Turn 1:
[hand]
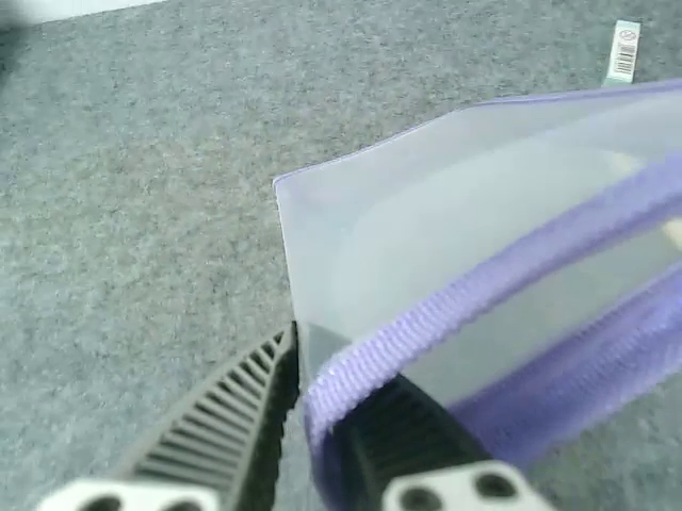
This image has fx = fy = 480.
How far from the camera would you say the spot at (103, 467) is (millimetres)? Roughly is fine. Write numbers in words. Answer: two hundred fifty millimetres
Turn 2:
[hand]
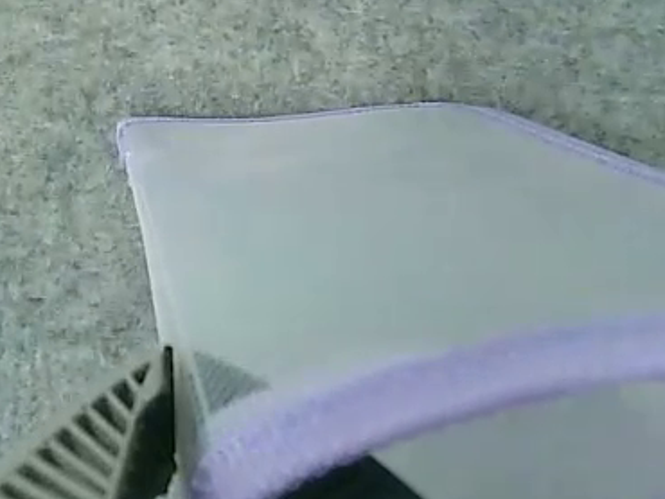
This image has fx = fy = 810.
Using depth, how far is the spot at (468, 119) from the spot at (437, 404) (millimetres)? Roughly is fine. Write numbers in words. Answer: two hundred eight millimetres
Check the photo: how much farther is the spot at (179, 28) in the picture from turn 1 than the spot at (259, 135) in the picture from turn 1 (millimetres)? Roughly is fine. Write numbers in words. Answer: sixty-nine millimetres
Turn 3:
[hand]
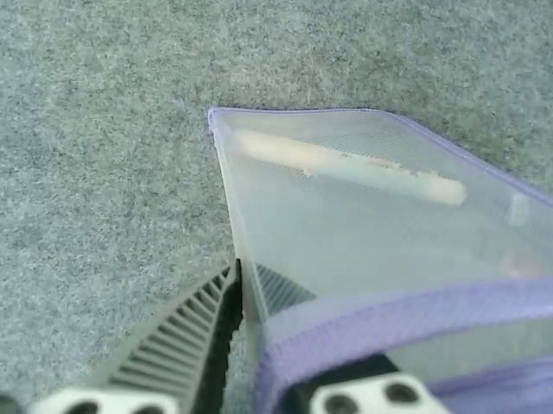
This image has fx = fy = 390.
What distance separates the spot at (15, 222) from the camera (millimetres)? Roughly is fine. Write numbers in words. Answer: two hundred fifty millimetres
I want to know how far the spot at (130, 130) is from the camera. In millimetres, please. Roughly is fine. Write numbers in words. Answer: two hundred fifty-nine millimetres
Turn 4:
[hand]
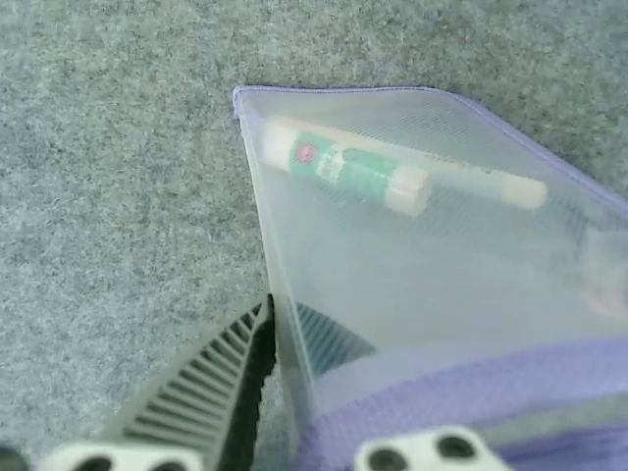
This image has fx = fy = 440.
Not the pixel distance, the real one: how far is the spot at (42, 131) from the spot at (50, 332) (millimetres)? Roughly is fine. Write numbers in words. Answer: one hundred nine millimetres
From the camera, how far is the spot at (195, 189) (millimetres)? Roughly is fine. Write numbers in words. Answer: two hundred forty-nine millimetres
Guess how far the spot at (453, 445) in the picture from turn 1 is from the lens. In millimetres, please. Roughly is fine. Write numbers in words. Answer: eighty-five millimetres
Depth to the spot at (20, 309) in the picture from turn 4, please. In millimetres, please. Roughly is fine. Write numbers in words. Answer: two hundred forty-three millimetres
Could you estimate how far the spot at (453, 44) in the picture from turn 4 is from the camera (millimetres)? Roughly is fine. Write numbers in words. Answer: two hundred fifty-nine millimetres
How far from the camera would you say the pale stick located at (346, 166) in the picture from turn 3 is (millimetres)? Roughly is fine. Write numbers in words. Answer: two hundred forty millimetres
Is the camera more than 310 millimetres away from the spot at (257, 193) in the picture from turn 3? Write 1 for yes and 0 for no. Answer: 0
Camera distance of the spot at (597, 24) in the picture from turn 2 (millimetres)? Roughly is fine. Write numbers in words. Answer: three hundred fifteen millimetres
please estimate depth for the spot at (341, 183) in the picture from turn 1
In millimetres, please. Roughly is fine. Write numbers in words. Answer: two hundred eighty-five millimetres
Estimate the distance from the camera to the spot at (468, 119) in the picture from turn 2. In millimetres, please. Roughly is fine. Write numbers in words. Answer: two hundred ninety-four millimetres
